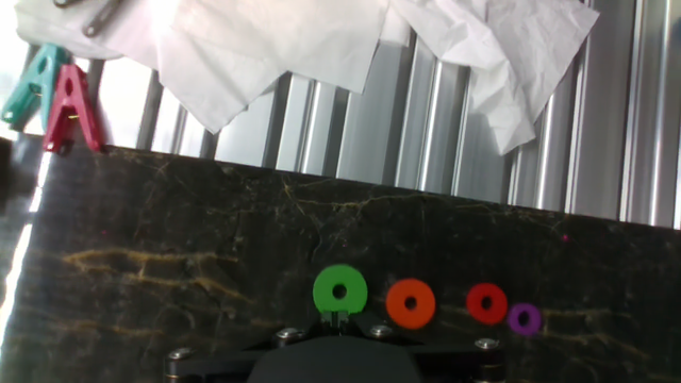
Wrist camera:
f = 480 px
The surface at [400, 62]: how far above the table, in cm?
0.0
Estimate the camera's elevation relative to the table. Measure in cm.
31.1
